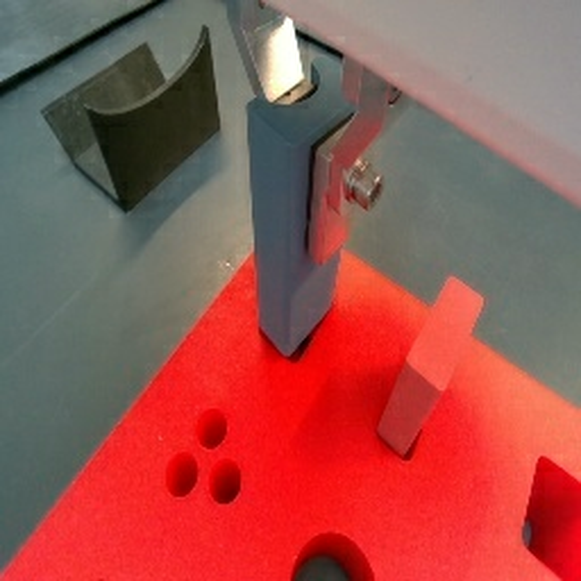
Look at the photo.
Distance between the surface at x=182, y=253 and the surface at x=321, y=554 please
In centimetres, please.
approximately 19.4 cm
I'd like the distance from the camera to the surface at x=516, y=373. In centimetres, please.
approximately 18.4 cm
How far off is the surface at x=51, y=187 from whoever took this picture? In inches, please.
approximately 12.8 in
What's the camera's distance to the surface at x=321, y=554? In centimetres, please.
approximately 17.9 cm
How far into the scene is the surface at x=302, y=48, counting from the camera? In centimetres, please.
approximately 43.8 cm
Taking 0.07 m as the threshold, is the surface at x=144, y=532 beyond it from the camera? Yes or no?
yes
